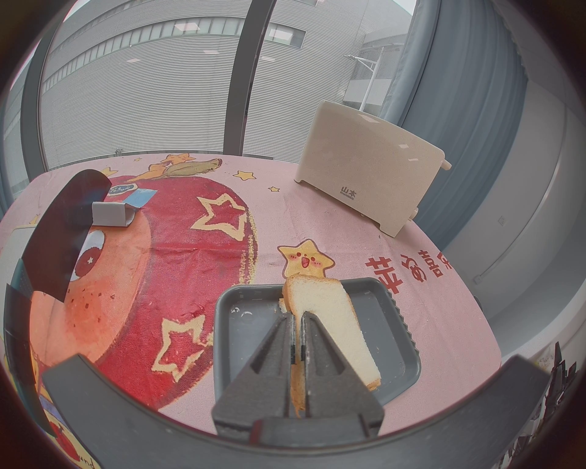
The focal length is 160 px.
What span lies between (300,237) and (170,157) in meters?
0.346

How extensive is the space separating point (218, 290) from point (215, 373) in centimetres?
6.3

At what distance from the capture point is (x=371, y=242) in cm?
22.4

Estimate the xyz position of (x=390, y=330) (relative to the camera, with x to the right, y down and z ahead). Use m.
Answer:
(0.090, 0.089, 0.121)

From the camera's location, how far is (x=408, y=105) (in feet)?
1.421

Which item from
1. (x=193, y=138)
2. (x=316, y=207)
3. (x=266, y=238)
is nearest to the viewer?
(x=266, y=238)

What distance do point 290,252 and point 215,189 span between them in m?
0.155

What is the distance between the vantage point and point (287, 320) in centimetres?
7.8

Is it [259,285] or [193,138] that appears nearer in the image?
[259,285]

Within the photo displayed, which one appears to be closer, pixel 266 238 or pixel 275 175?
pixel 266 238

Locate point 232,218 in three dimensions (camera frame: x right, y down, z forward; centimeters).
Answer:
(-7.3, -1.8, 18.8)

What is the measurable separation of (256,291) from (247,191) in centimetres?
17.4

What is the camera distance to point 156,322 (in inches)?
3.33

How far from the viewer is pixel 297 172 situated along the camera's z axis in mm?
302

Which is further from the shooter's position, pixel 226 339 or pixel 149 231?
pixel 149 231

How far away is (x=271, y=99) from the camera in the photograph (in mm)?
637

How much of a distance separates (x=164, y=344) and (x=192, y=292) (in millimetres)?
45

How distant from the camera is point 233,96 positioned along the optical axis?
434mm

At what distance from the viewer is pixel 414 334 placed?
124 mm

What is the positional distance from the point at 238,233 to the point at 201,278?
0.213 feet

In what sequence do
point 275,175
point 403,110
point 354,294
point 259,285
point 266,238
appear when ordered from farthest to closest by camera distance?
point 403,110
point 275,175
point 266,238
point 354,294
point 259,285

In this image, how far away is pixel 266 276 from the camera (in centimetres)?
14.2

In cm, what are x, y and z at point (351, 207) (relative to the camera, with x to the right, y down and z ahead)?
(11.0, -5.0, 28.8)
